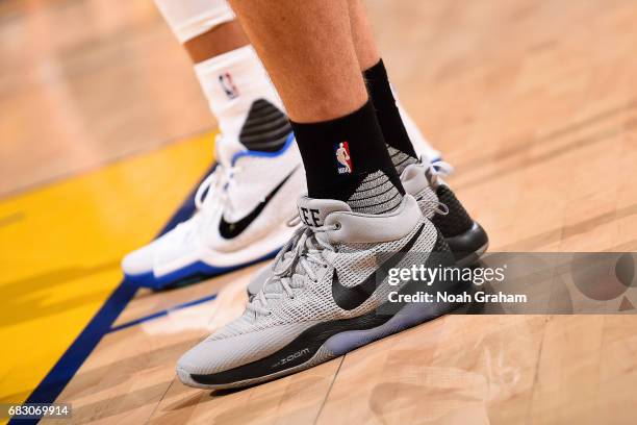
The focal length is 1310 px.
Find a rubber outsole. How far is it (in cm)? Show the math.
Position in the image: (346, 342)
Opposite edges: (189, 385), (462, 304)
Size in pixels = sqrt((462 - 189)**2 + (385 - 304)**2) = 285 px
Physical size ~ 29.0 cm
Distance from the camera = focal length * physical size / size in pixels = 1310 * 29.0 / 285 = 133.3 cm
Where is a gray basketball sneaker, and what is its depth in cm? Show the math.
Position in the image: (327, 295)
Opposite edges: (183, 382), (435, 228)
Size in pixels = sqrt((435 - 183)**2 + (382 - 228)**2) = 295 px
Physical size ~ 29.7 cm
Distance from the camera = focal length * physical size / size in pixels = 1310 * 29.7 / 295 = 131.9 cm
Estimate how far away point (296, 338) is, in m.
1.32
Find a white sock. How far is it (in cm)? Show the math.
Position in the image: (235, 88)
Opposite edges: (232, 50), (238, 139)
Size in pixels = sqrt((238 - 232)**2 + (139 - 50)**2) = 89 px
Physical size ~ 11.4 cm
Distance from the camera = focal length * physical size / size in pixels = 1310 * 11.4 / 89 = 167.8 cm
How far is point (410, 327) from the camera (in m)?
1.34
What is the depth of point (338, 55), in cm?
126.0
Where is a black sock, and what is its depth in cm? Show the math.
Position in the image: (354, 164)
Opposite edges: (294, 122), (395, 207)
Size in pixels = sqrt((395 - 294)**2 + (207 - 122)**2) = 132 px
Physical size ~ 13.1 cm
Distance from the camera = focal length * physical size / size in pixels = 1310 * 13.1 / 132 = 130.0 cm
